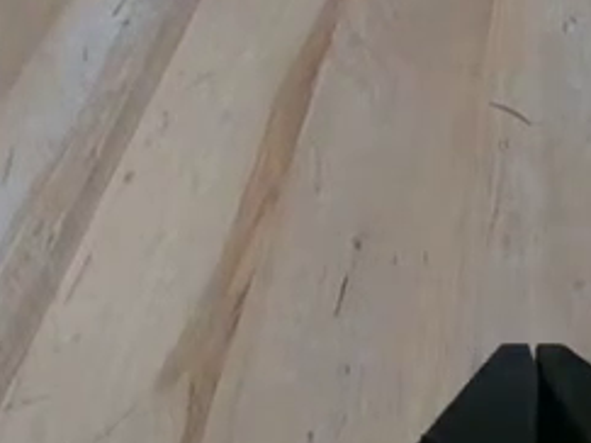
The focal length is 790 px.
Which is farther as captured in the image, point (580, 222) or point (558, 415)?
point (580, 222)

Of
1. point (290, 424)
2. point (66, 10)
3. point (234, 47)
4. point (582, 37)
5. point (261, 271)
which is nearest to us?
point (290, 424)

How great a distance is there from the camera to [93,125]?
0.776 feet

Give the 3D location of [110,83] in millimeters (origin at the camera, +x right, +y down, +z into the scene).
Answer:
(-52, -40, 246)

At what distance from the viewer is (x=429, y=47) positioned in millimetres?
224

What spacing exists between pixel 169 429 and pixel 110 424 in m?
0.01

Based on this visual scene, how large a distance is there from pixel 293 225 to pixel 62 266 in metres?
0.06

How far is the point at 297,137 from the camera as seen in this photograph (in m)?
0.21

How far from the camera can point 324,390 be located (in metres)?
0.17

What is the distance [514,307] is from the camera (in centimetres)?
16.5

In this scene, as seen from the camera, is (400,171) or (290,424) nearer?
(290,424)

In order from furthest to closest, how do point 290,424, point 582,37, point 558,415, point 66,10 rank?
1. point 66,10
2. point 582,37
3. point 290,424
4. point 558,415

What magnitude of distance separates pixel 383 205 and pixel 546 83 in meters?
0.06

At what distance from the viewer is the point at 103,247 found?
0.678 ft

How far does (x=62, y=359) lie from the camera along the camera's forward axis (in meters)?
0.19

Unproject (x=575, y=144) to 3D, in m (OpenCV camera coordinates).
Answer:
(0.070, -0.019, 0.189)

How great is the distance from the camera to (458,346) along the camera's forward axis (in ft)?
0.54

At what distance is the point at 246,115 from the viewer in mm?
224

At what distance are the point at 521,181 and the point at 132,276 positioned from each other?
9.6 centimetres

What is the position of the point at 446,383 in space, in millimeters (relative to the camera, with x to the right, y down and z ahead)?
(31, 33, 159)

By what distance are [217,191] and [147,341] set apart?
44 mm

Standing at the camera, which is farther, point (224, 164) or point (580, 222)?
point (224, 164)

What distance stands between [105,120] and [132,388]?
8.8 centimetres
